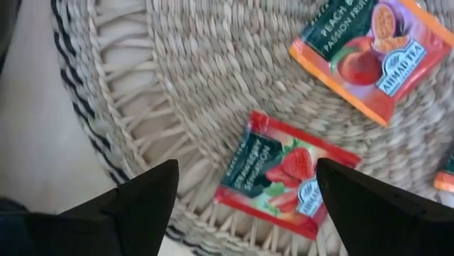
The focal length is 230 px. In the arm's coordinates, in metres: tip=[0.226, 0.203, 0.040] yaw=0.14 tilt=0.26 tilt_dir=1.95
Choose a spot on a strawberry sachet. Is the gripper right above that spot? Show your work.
Strawberry sachet: at (284, 177)
Spot straight below the gripper: (248, 155)
Offset right in the picture ≈ 0.023 m
Offset up in the picture ≈ -0.014 m
Picture right, in the arm's axes = (cos(yaw), sin(yaw)) = (cos(0.14), sin(0.14)) = (0.990, 0.140)
Picture up, in the arm's axes = (-sin(yaw), cos(yaw)) = (-0.140, 0.990)
Move = offset right × picture right + offset up × picture up = 0.023 × (0.990, 0.140) + (-0.014) × (-0.140, 0.990) = (0.025, -0.011) m
Target = tip + move = (0.226, 0.203) + (0.025, -0.011) = (0.251, 0.192) m
Distance to move = √(0.025² + (-0.011)²) = 0.027 m
Lined up (within 0.02 m)? 0.027 ≥ 0.02, so no
